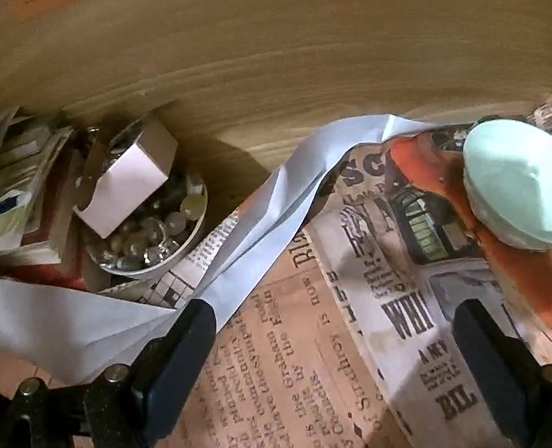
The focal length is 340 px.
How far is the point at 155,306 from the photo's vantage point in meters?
0.23

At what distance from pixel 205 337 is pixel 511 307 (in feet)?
0.75

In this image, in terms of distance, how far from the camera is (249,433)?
7.35 inches

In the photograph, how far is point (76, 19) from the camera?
173 millimetres

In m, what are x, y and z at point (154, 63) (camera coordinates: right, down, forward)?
(-0.092, -0.113, 0.218)

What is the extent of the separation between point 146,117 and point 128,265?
103mm

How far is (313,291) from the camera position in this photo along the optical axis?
0.791 ft

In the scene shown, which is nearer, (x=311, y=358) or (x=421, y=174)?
(x=311, y=358)

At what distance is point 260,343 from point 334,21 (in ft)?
0.78

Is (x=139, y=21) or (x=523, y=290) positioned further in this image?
(x=523, y=290)

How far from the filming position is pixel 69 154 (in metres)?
0.21

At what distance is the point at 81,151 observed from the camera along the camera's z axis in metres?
0.23

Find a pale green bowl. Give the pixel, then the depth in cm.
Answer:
[530, 191], 26.5 cm

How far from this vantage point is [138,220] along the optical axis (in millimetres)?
231

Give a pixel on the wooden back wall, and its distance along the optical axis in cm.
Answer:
[336, 19], 21.8 cm

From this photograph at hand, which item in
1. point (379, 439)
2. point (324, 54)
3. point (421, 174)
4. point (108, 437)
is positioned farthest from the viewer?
point (421, 174)

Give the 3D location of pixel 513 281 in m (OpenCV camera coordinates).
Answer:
(0.188, 0.049, 0.225)

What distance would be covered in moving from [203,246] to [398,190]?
17.7 centimetres

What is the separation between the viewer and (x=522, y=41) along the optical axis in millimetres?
242
